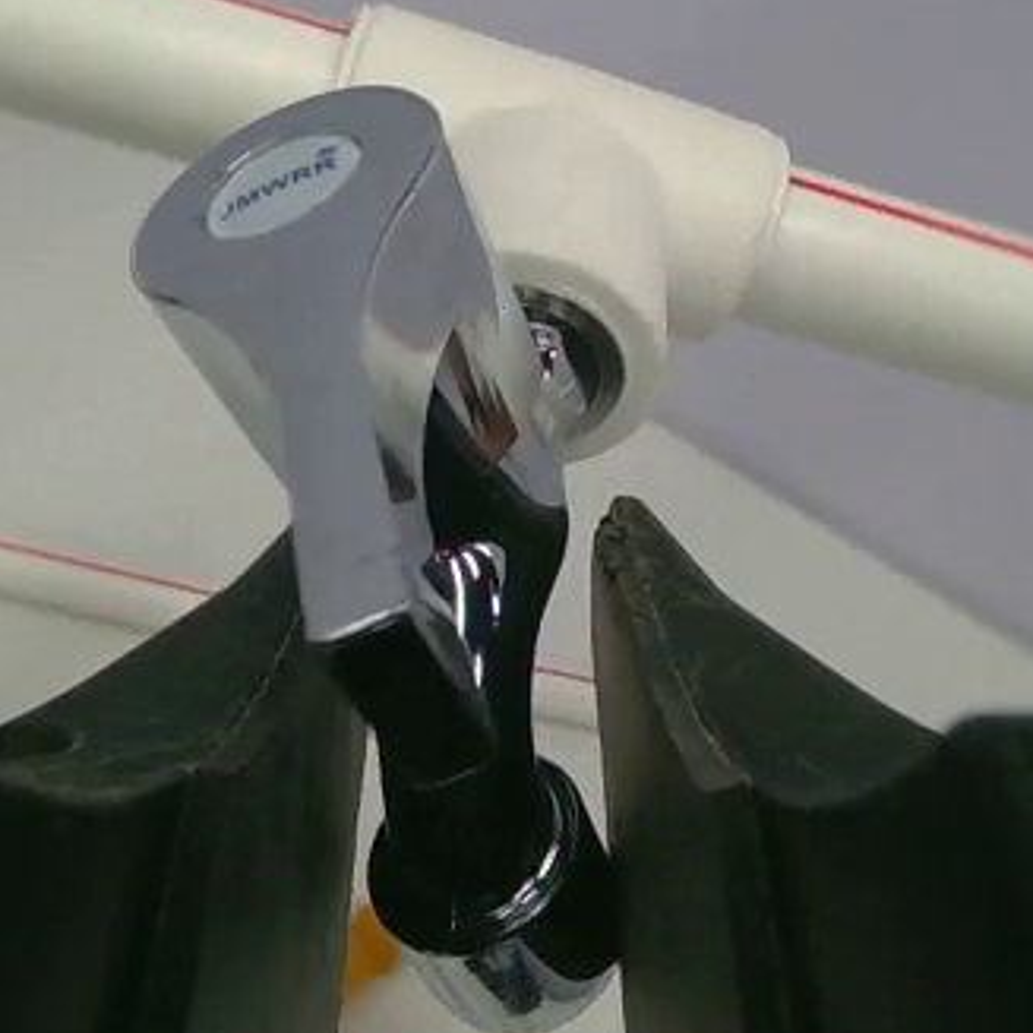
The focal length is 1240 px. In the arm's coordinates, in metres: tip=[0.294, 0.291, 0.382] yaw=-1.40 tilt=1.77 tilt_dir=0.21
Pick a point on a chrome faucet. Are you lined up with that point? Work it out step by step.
Chrome faucet: at (345, 339)
Spot straight below the gripper: below the picture
Error right in the picture: about -0.019 m
Error up in the picture: about -0.035 m (as if seen from straight overhead; perspective puts the point's pixel above the landing spot)
Picture right, in the arm's axes = (cos(yaw), sin(yaw)) = (cos(-1.40), sin(-1.40)) = (0.170, -0.985)
Picture up, in the arm's axes = (-sin(yaw), cos(yaw)) = (0.985, 0.170)
Move = error right * picture right + error up * picture up = -0.019 * (0.170, -0.985) + (-0.035) * (0.985, 0.170) = (-0.038, 0.013) m
New position = tip + move = (0.294, 0.291) + (-0.038, 0.013) = (0.256, 0.304) m
Distance to move = sqrt((-0.038)^2 + 0.013^2) = 0.040 m
Lined up (within 0.02 m)? 0.040 >= 0.02, so no
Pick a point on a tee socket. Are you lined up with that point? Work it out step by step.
Tee socket: at (598, 232)
Spot straight below the gripper: below the picture
Error right in the picture: about 0.008 m
Error up in the picture: about 0.020 m
Picture right, in the arm's axes = (cos(yaw), sin(yaw)) = (cos(-1.40), sin(-1.40)) = (0.170, -0.985)
Picture up, in the arm's axes = (-sin(yaw), cos(yaw)) = (0.985, 0.170)
Move = error right * picture right + error up * picture up = 0.008 * (0.170, -0.985) + 0.020 * (0.985, 0.170) = (0.021, -0.004) m
New position = tip + move = (0.294, 0.291) + (0.021, -0.004) = (0.315, 0.287) m
Distance to move = sqrt(0.021^2 + (-0.004)^2) = 0.021 m
Lined up (within 0.02 m)? 0.021 >= 0.02, so no
